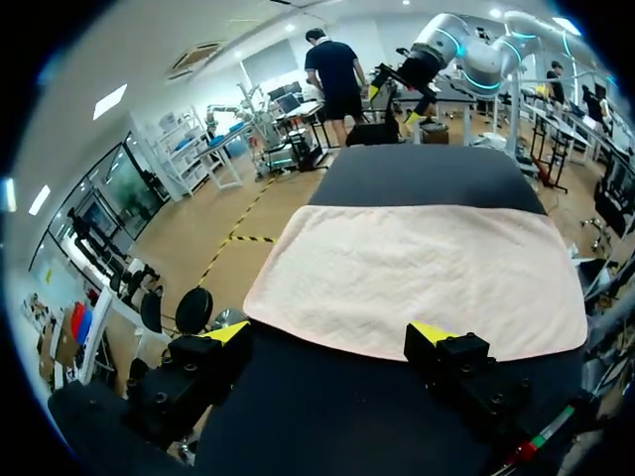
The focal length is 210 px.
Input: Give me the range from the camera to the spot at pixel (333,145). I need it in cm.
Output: Around 256 centimetres.
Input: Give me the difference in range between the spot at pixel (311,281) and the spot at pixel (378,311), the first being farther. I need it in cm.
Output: Around 7 centimetres.
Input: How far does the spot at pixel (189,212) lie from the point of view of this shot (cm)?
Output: Around 254 centimetres.
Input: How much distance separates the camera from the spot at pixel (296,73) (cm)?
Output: Around 321 centimetres.
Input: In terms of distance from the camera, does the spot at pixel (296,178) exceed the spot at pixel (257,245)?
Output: Yes.
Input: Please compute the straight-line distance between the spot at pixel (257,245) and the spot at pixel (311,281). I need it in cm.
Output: Around 136 centimetres.
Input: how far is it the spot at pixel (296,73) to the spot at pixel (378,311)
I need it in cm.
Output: Around 469 centimetres.
